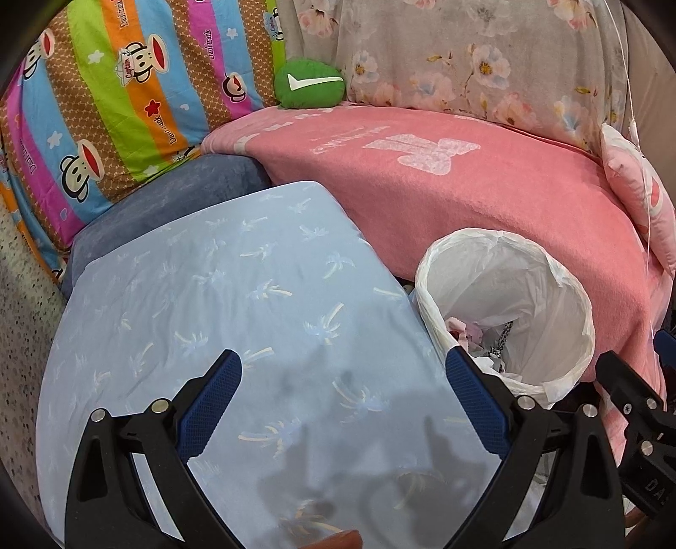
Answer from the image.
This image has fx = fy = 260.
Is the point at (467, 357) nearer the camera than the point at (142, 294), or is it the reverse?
The point at (467, 357)
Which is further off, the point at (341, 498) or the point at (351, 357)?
The point at (351, 357)
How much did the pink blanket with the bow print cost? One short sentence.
Can't tell the blanket's price from a photo.
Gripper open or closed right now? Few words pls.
Open, jaws apart
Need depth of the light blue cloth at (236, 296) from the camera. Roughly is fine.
31 cm
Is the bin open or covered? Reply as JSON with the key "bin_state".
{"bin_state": "open"}
